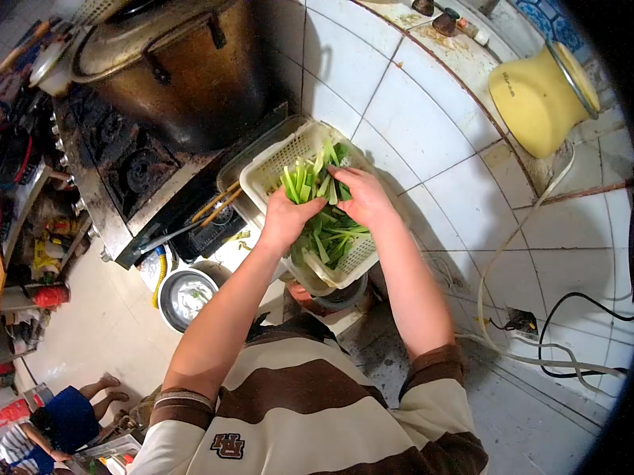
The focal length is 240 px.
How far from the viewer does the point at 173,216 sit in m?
0.487

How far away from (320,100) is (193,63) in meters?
0.291

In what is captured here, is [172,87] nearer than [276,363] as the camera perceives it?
Yes

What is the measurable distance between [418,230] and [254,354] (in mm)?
417

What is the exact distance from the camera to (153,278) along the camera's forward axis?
0.529 m

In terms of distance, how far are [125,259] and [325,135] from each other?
54.5 cm

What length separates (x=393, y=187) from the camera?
488mm

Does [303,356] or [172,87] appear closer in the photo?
[172,87]

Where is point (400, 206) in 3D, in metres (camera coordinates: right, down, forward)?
(0.181, -0.067, 0.499)

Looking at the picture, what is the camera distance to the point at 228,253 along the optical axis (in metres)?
0.546

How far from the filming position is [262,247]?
1.125 ft

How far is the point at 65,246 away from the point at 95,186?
4.131 feet

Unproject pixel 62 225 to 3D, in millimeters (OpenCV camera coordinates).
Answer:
(-1652, -113, 931)

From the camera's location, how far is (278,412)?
9.10 inches

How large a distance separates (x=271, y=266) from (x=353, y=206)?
6.50 inches

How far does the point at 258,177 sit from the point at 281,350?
1.127 feet

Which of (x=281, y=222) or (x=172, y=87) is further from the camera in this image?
(x=281, y=222)

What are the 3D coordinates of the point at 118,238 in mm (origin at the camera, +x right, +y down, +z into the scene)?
(-433, -4, 404)

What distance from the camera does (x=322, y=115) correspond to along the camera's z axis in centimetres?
49.0

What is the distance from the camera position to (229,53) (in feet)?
0.742

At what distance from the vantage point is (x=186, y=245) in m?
0.528
